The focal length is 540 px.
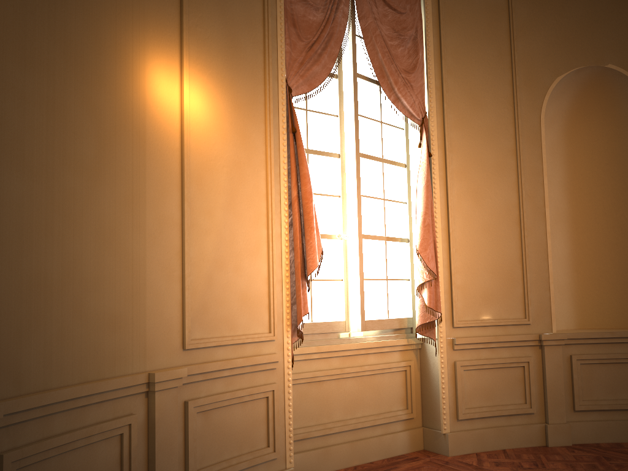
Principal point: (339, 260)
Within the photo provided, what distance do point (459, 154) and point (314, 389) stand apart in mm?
2186

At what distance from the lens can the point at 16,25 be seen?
6.67ft

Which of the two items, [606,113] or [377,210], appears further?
[606,113]

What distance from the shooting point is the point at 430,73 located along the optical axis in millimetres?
4363

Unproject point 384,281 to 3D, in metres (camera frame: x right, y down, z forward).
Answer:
(0.35, 0.16, 4.21)

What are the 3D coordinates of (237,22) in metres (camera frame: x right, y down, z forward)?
(-0.62, -1.45, 3.33)

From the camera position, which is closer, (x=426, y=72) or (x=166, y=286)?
(x=166, y=286)

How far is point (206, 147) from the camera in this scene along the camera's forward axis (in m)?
3.06

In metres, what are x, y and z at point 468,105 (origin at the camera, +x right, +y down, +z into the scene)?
(1.06, -1.28, 4.47)

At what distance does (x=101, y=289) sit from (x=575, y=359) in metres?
3.67

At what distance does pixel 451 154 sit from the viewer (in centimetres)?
439

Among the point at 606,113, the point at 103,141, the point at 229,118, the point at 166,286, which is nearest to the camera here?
the point at 103,141

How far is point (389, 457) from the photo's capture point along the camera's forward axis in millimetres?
4139

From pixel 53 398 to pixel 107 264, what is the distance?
62 centimetres

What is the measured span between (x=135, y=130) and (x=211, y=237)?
70 centimetres

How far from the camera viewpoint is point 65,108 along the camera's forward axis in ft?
7.40

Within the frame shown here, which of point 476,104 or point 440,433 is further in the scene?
point 476,104

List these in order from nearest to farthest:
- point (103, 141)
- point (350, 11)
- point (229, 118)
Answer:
point (103, 141), point (229, 118), point (350, 11)

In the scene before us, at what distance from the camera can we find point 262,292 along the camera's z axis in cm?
333

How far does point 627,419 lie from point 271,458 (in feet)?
9.79

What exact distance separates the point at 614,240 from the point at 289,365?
10.7ft

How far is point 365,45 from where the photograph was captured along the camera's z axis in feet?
13.6

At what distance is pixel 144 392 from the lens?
2.58 meters
